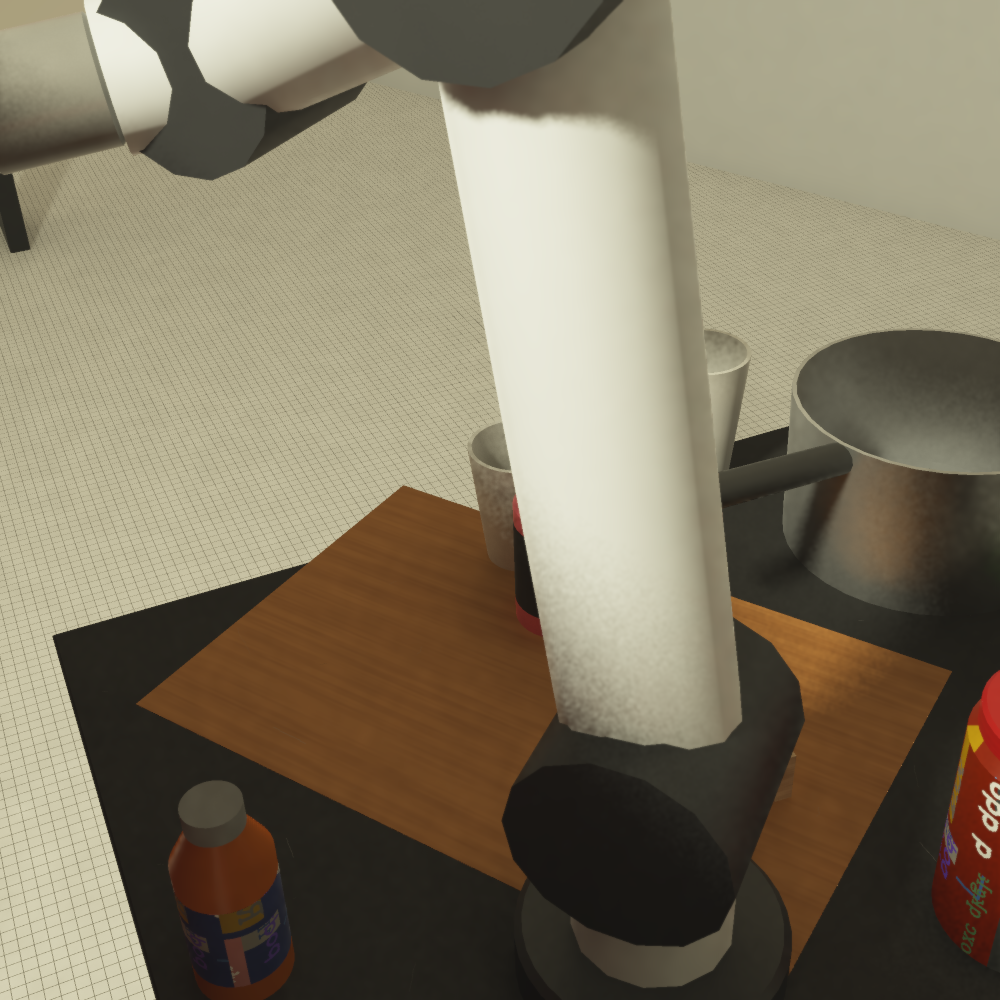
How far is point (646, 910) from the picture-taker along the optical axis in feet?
1.904

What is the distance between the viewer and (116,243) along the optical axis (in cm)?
385.8

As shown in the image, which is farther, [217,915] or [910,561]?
[910,561]

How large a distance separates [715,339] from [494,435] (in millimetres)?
194

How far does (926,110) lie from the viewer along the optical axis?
12.010ft

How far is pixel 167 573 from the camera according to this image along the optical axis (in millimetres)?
2555

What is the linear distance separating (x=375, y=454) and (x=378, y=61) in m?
2.355

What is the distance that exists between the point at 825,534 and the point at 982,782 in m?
0.313

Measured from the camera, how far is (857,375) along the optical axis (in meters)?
1.021

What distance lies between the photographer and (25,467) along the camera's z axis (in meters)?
2.881

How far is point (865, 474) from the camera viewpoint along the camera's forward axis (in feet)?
2.872

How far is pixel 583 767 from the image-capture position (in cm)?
55.0

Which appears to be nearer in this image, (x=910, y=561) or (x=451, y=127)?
(x=451, y=127)

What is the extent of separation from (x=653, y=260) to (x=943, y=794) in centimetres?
45.6

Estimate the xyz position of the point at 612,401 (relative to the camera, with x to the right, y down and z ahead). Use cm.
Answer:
(3.9, -3.5, 47.6)

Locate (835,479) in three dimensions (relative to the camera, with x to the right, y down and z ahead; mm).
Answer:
(222, -14, 897)

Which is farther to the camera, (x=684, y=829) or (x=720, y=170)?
(x=720, y=170)
